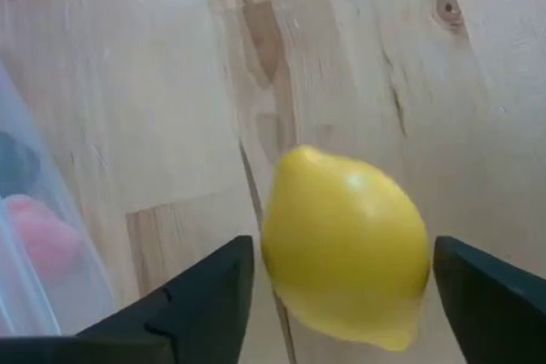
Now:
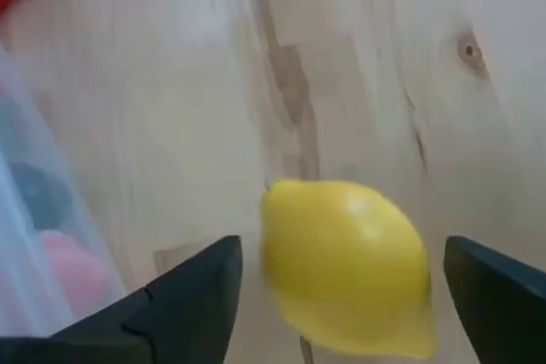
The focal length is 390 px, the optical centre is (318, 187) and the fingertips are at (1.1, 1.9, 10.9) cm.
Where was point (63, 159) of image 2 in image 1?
[28, 118]
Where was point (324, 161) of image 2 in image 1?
[300, 121]
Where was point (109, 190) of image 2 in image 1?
[78, 150]
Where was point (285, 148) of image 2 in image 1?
[259, 106]
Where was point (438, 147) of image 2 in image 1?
[417, 110]
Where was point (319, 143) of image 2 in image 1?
[295, 102]
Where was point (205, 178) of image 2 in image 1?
[178, 138]
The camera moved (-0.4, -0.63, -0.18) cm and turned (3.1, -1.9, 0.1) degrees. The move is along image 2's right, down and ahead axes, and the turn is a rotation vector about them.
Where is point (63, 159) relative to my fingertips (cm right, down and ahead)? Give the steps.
Match in image 1: (28, 118)
Lens distortion: small
Without the rotation = (28, 118) rotated by (-3.1, 1.9, -0.1) degrees = (50, 141)
Shift in y = 141 - 159 = -18 px
Pixels from centre = 141 - 187 = -46 px
Depth = (focal length * move down - pixels from centre * move ahead) / shift = (390 * (-0.63) - (-46) * (-0.18)) / (-18) = (-245.7 - 8.28) / (-18) = -253.98 / (-18) = 14.1 cm
Right of the camera = (x - centre x) * depth / focal length = (63 - 318) * 14.1 / 390 = -9.2 cm
Down from the camera = (y - centre y) * depth / focal length = (159 - 187) * 14.1 / 390 = -1.0 cm
From the fingertips = (right, down, depth) - fingertips = (-9.2, -1.0, 14.1) - (1.1, 1.9, 10.9) = (-10.3, -2.9, 3.2) cm
Between the fingers? no
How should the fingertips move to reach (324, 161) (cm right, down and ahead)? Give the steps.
Match in image 1: (300, 121)
Lens distortion: small
Without the rotation = (300, 121) rotated by (-3.1, 1.9, -0.1) degrees = (313, 143)
Shift in y = 143 - 161 = -18 px
Pixels from centre = 143 - 187 = -44 px
Depth = (focal length * move down - pixels from centre * move ahead) / shift = (390 * (-0.63) - (-44) * (-0.18)) / (-18) = (-245.7 - 7.92) / (-18) = -253.62 / (-18) = 14.1 cm
Right of the camera = (x - centre x) * depth / focal length = (324 - 318) * 14.1 / 390 = 0.2 cm
Down from the camera = (y - centre y) * depth / focal length = (161 - 187) * 14.1 / 390 = -0.9 cm
From the fingertips = (right, down, depth) - fingertips = (0.2, -0.9, 14.1) - (1.1, 1.9, 10.9) = (-0.9, -2.8, 3.2) cm
Between the fingers? no
